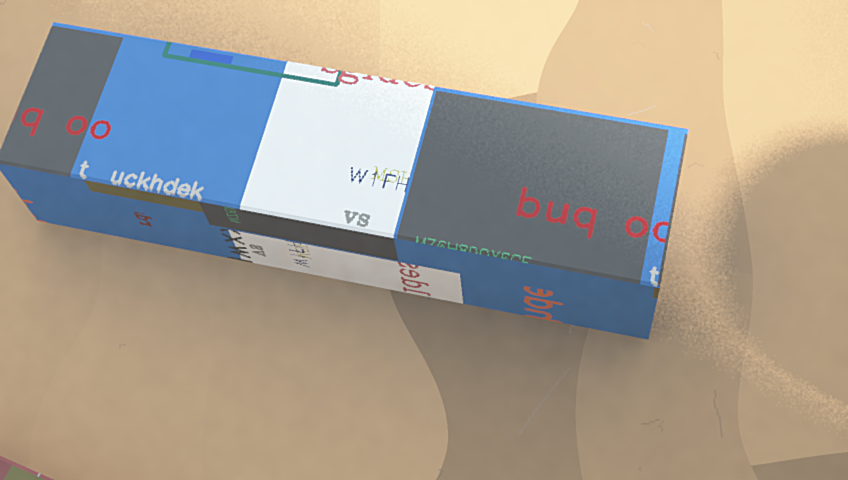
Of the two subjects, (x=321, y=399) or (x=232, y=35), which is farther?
(x=232, y=35)

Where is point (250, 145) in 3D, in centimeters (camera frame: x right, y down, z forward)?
(-4.6, -2.5, 36.2)

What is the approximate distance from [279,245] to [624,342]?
0.098 metres

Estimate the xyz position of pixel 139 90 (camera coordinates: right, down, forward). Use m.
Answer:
(-0.078, -0.041, 0.372)

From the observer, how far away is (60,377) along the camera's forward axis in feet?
1.238

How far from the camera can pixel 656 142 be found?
0.354 metres

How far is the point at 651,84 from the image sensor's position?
40.4cm

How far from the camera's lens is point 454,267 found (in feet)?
1.168

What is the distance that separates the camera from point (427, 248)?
349 mm

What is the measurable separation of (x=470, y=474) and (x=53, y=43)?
166 millimetres

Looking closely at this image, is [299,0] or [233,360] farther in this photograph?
[299,0]

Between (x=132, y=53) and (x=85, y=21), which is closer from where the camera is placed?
(x=132, y=53)

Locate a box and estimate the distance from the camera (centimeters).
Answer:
[349, 176], 35.6 centimeters

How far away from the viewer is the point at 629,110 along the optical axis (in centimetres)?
40.1

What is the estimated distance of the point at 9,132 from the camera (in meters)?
0.369

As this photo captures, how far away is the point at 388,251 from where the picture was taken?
357mm

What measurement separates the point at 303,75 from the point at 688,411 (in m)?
0.137
